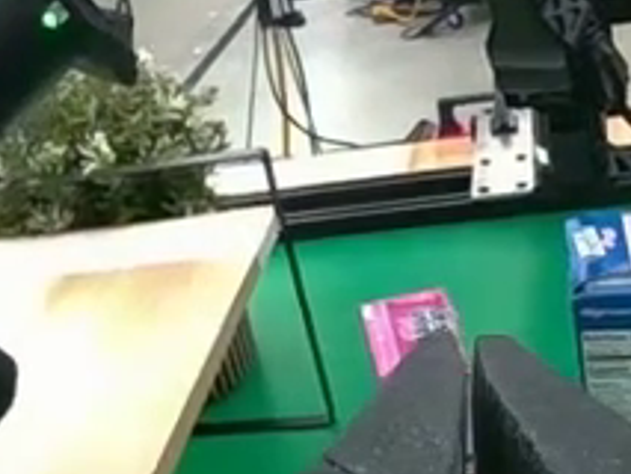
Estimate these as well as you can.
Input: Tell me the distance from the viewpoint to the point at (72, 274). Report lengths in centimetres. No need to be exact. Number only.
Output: 49
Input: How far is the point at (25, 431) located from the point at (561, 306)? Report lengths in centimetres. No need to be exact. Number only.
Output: 37
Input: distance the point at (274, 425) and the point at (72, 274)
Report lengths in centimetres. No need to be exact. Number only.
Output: 16
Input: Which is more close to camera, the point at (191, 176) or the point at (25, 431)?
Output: point at (25, 431)
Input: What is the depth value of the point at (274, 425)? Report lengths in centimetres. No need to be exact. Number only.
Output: 59
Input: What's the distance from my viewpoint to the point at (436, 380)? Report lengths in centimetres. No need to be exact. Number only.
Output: 9
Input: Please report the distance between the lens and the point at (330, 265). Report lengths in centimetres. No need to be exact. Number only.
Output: 74
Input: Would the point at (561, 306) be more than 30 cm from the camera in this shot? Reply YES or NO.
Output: YES
